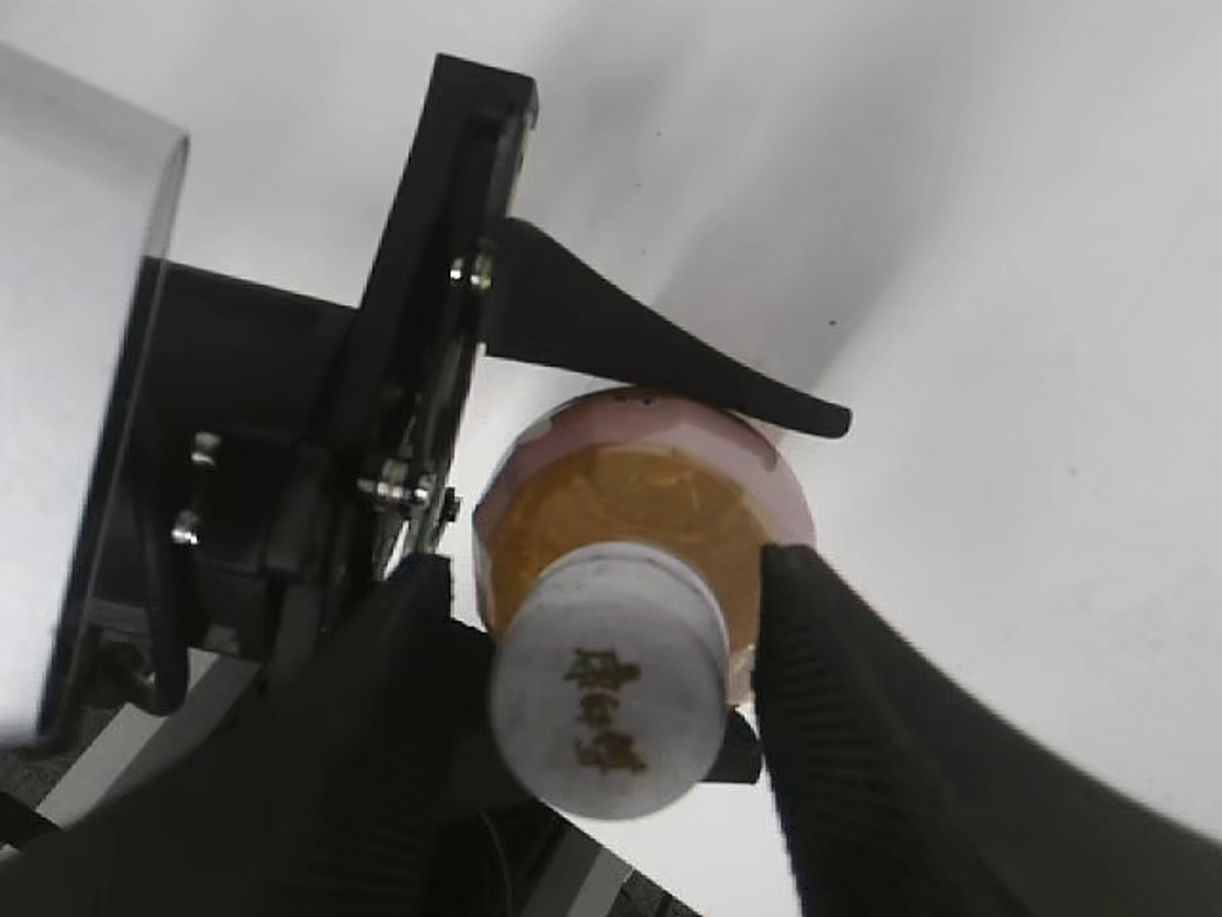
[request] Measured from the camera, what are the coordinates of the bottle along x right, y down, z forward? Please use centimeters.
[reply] (0.1, 1.5, 14.8)
